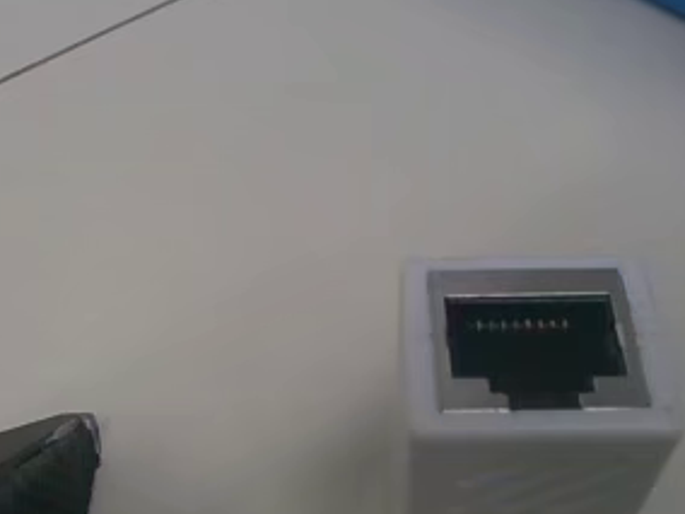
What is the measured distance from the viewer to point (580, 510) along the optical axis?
0.078m

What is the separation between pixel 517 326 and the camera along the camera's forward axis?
0.079 m

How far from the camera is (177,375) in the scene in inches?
4.28

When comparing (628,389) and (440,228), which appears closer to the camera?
(628,389)

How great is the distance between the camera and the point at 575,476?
0.247 ft

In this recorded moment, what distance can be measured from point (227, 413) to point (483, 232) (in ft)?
0.148

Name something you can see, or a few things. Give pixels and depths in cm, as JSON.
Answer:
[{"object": "coupler", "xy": [536, 430], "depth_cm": 7.2}]

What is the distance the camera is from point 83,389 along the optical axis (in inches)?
4.24

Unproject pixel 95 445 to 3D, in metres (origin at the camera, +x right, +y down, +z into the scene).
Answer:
(-0.026, 0.020, 0.101)

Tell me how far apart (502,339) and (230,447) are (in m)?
0.038

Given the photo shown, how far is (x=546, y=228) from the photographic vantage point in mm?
131

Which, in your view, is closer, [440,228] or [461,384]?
[461,384]

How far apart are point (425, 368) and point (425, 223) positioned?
2.21 inches

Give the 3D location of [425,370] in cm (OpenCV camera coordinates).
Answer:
(0.7, 0.9, 7.5)

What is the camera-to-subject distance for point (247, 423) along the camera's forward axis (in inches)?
4.11

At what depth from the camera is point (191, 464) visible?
101mm
